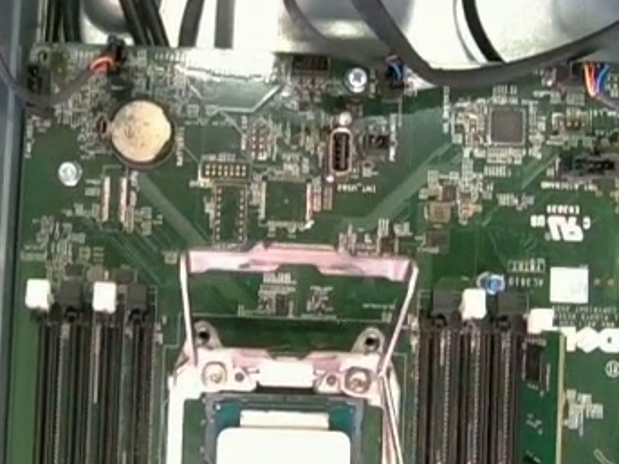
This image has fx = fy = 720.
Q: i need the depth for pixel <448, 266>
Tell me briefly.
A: Somewhere near 24.3 centimetres.
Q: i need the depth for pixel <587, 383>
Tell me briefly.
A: Somewhere near 24.4 centimetres.
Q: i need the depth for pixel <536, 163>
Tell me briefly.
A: Somewhere near 24.8 centimetres.
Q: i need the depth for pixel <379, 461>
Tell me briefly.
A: Somewhere near 23.5 centimetres.
